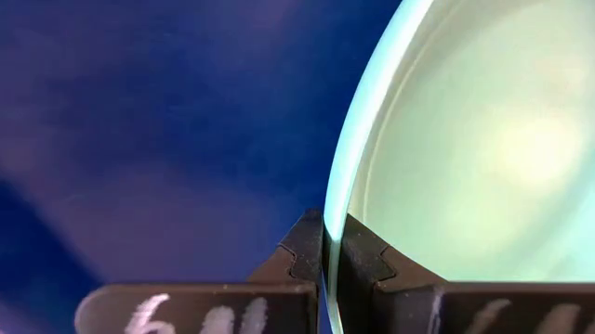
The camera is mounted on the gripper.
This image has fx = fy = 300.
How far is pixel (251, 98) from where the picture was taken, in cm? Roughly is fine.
approximately 11 cm

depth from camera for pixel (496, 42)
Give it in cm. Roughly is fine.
approximately 11 cm

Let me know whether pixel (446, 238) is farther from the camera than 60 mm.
yes

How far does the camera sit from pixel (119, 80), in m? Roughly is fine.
approximately 0.10 m

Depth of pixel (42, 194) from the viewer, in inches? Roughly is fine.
approximately 4 in

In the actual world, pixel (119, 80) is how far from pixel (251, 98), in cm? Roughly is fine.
approximately 4 cm

